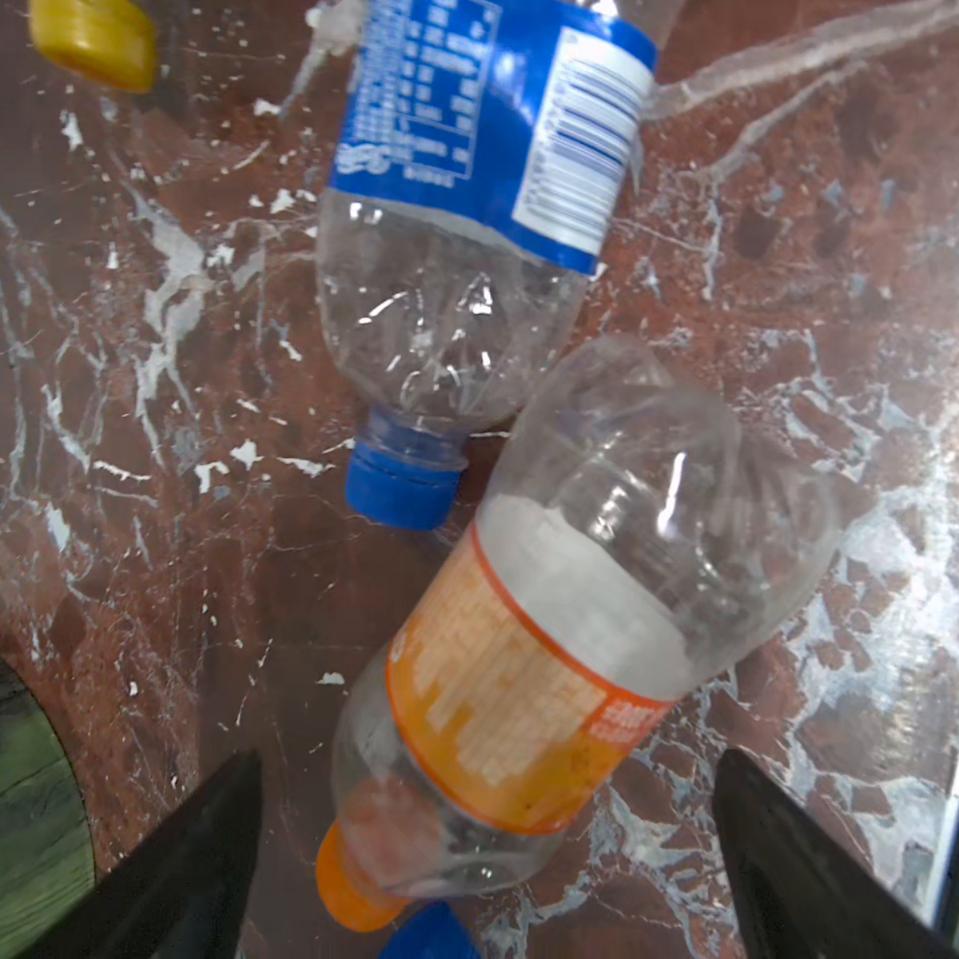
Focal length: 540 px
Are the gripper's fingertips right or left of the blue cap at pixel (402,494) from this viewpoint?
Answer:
Right.
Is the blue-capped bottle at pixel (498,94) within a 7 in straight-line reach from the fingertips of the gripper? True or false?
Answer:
True.
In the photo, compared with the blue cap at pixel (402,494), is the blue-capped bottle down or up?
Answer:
Up.
